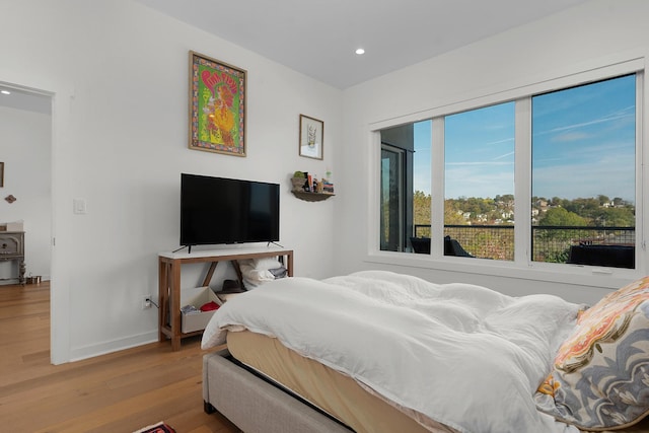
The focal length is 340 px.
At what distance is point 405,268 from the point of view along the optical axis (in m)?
3.82

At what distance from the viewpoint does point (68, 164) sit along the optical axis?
2494 millimetres

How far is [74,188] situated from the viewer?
2527 millimetres

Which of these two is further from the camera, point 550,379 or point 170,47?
point 170,47

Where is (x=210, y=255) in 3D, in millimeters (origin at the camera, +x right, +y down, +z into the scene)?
(-949, 321, 2836)

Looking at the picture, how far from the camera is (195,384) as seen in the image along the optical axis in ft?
7.02

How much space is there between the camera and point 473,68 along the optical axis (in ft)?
10.9

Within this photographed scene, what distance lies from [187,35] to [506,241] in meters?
3.49

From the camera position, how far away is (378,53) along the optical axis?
354 cm

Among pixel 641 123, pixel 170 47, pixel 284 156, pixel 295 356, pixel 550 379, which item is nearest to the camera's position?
pixel 550 379

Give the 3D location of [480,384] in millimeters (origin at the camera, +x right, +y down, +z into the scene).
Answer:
(405, 438, 888)

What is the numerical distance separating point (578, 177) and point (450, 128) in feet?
4.16

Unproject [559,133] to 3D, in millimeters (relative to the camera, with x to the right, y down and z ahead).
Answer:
(1989, -705, 2889)

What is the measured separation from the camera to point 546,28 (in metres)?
2.86

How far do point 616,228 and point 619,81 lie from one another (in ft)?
3.70

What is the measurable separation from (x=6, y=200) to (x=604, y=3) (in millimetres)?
7572

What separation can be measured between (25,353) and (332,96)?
398cm

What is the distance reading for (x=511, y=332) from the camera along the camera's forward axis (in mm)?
1342

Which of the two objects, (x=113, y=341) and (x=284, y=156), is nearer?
(x=113, y=341)

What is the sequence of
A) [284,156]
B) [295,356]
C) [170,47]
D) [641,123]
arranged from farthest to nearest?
[284,156]
[170,47]
[641,123]
[295,356]

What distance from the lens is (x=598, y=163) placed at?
270cm

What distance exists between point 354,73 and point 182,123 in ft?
6.85

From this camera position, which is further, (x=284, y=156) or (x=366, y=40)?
(x=284, y=156)
